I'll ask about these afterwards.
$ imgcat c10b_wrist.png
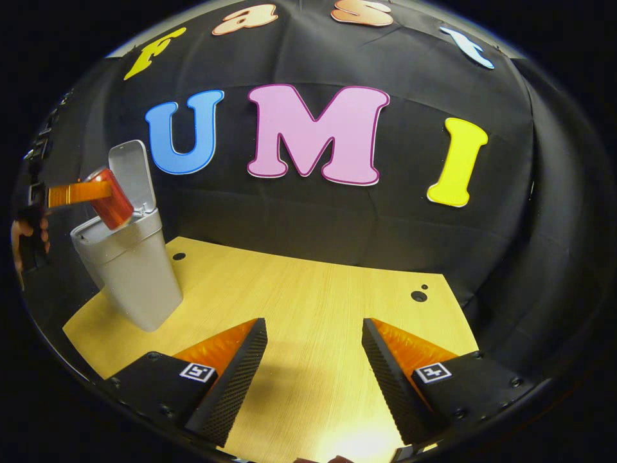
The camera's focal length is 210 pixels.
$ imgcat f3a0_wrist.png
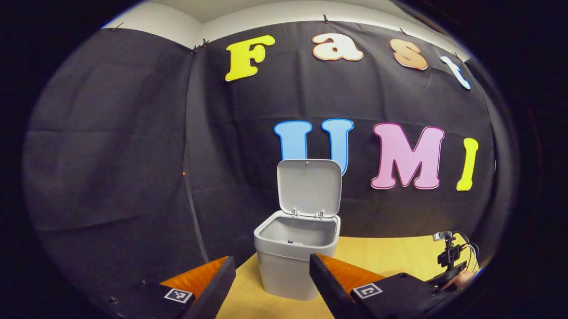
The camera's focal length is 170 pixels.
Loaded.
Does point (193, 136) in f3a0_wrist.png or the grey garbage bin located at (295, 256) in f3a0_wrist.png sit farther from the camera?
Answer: Probably point (193, 136) in f3a0_wrist.png.
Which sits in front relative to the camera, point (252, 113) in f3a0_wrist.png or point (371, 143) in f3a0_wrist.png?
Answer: Looks like point (371, 143) in f3a0_wrist.png.
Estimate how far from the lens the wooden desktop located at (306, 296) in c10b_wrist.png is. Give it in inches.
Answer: About 20 inches.
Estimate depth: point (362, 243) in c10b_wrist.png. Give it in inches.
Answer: Roughly 24 inches from the viewpoint.
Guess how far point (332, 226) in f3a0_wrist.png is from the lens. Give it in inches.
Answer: About 18 inches.
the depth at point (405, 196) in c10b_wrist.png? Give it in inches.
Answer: Maybe 20 inches.
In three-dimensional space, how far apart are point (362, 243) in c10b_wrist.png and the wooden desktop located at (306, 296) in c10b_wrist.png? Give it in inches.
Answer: Around 10 inches, point to point.
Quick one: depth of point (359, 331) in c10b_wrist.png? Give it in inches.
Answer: The camera is 16 inches from point (359, 331) in c10b_wrist.png.
